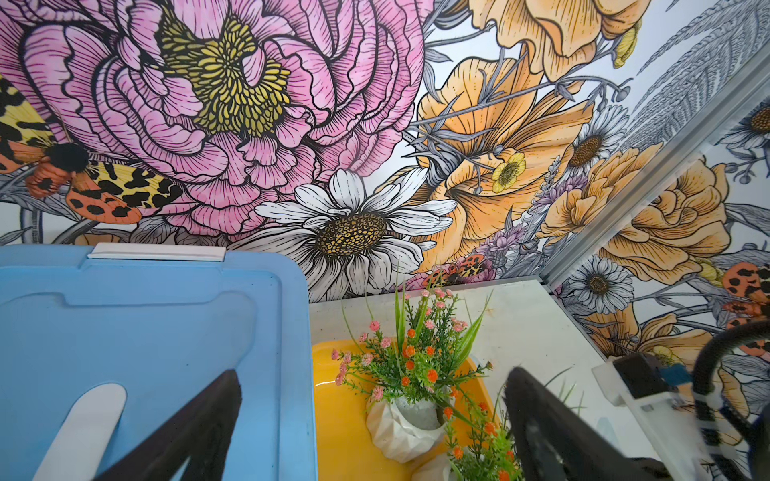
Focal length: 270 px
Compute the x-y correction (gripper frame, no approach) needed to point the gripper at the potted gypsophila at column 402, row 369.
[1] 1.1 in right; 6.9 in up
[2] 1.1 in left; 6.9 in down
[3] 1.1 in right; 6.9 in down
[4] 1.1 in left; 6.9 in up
[3] 1.1 in right; 6.9 in down
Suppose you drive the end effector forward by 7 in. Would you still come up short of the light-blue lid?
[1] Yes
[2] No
[2] No
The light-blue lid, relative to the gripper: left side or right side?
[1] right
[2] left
[2] left
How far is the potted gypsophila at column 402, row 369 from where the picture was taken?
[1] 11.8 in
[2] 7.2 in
[1] 11.8 in
